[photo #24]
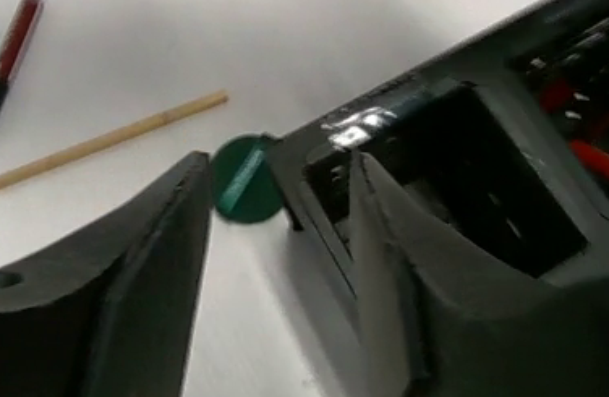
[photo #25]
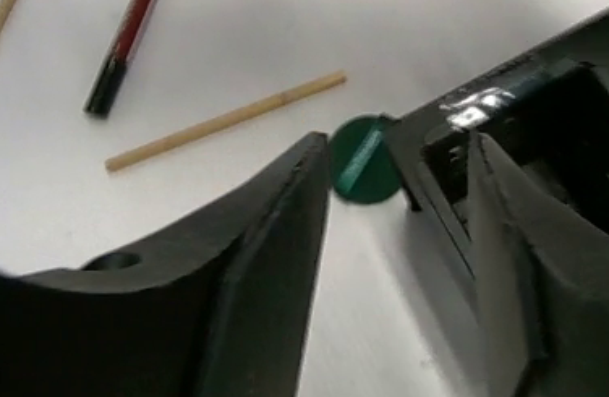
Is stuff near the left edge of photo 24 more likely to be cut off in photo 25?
no
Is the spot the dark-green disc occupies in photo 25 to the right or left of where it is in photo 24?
right
